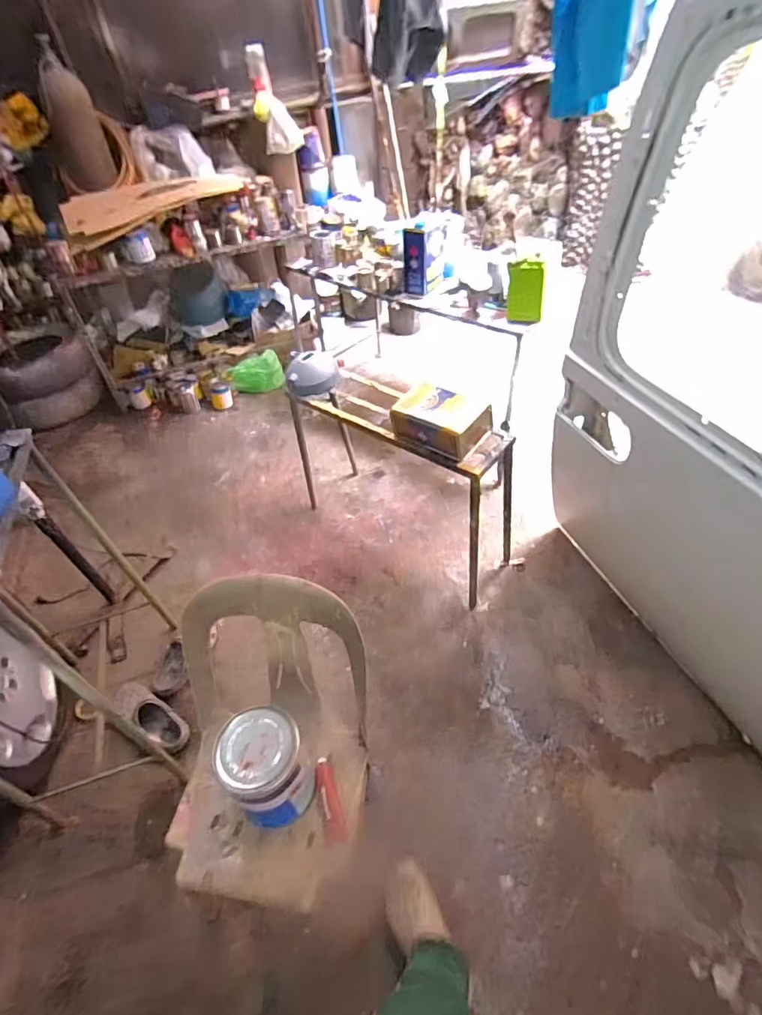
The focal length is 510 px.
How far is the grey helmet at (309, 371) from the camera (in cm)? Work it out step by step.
Opposite edges: (285, 374), (339, 374)
True size: about 18.6 cm
Size in pixels = 339 - 285 = 54 px
Distance from the camera = focal length * true size / size in pixels = 510 * 18.6 / 54 = 175.7 cm
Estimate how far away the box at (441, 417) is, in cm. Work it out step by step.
Opposite edges: (396, 400), (483, 436)
True size: about 27.2 cm
Size in pixels = sqrt((483 - 396)^2 + (436 - 400)^2) = 94 px
Distance from the camera = focal length * true size / size in pixels = 510 * 27.2 / 94 = 147.6 cm
